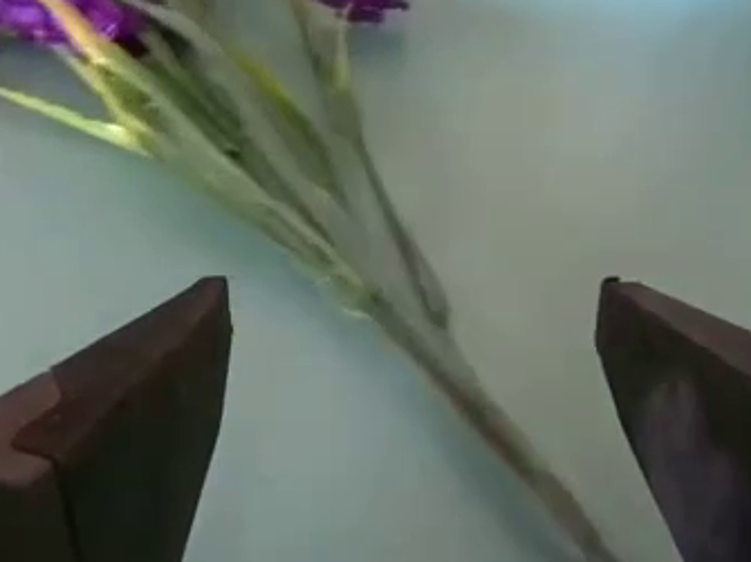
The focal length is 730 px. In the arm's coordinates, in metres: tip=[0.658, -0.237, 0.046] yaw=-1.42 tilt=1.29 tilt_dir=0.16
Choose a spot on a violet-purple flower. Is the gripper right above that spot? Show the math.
Violet-purple flower: at (115, 10)
Where the gripper would land: (416, 457)
Offset right in the picture ≈ -0.081 m
Offset up in the picture ≈ 0.128 m
Picture right, in the arm's axes = (cos(yaw), sin(yaw)) = (cos(-1.42), sin(-1.42)) = (0.150, -0.989)
Picture up, in the arm's axes = (-sin(yaw), cos(yaw)) = (0.989, 0.150)
Move = offset right × picture right + offset up × picture up = -0.081 × (0.150, -0.989) + 0.128 × (0.989, 0.150) = (0.114, 0.099) m
Goal = tip + move = (0.658, -0.237) + (0.114, 0.099) = (0.772, -0.138) m
Length of the move = √(0.114² + 0.099²) = 0.151 m
Lined up (within 0.02 m)? 0.151 ≥ 0.02, so no
